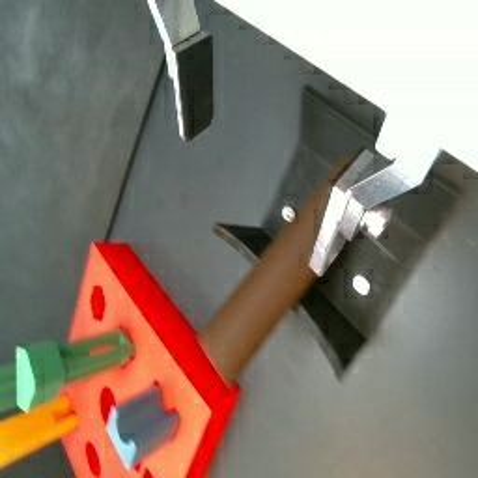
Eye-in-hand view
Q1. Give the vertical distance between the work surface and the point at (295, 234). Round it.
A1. 6 cm

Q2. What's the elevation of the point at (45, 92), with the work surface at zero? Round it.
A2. 9 cm

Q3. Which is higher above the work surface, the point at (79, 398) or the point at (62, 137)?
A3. the point at (62, 137)

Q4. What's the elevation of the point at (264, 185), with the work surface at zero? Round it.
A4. 0 cm

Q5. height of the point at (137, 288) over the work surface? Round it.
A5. 3 cm

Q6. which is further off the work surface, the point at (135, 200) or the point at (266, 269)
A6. the point at (266, 269)

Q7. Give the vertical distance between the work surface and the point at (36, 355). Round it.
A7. 14 cm

